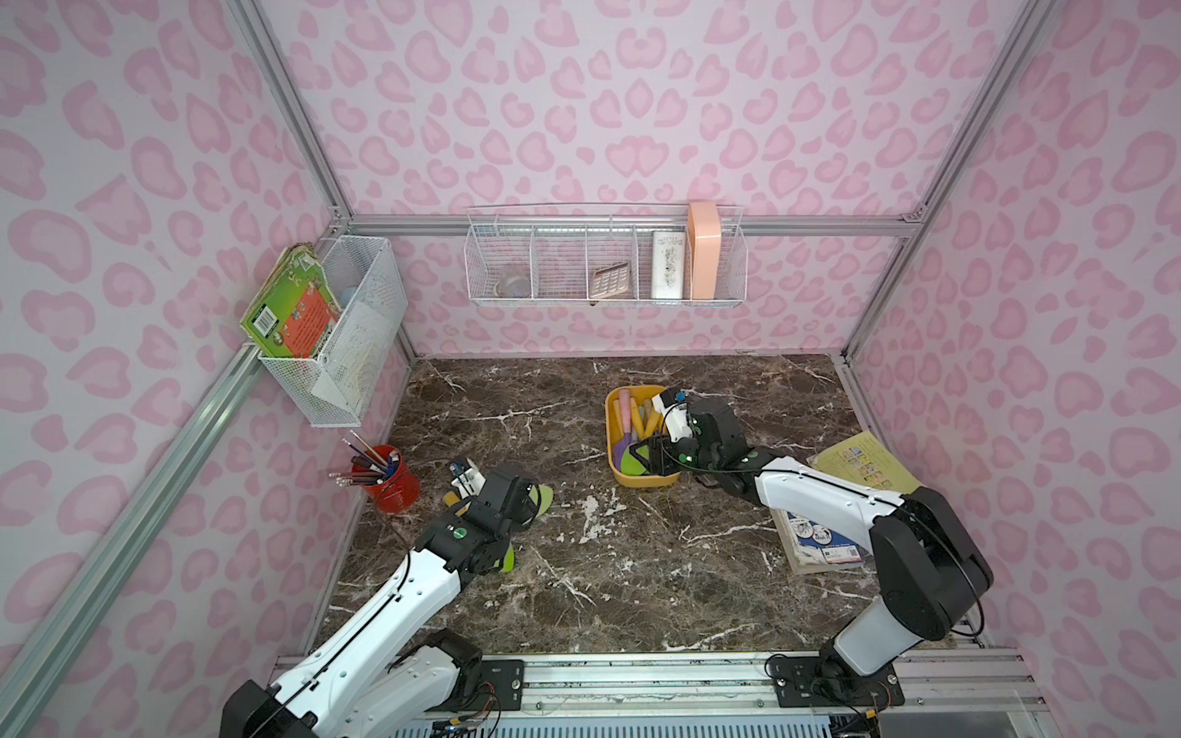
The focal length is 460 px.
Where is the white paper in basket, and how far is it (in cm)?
(358, 333), 87.1 cm
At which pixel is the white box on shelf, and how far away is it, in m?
(668, 248), 0.936 m
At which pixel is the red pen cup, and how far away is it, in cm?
(393, 485), 89.1 cm
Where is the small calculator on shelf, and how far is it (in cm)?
(613, 279), 96.0 cm
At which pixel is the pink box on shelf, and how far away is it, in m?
(706, 229), 0.828 m
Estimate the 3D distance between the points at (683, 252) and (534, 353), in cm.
51.8
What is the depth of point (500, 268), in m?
1.020
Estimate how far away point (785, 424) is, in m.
1.094
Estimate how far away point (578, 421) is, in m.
1.097
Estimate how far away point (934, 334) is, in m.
0.982
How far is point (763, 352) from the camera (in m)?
1.254
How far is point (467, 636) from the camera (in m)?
0.805
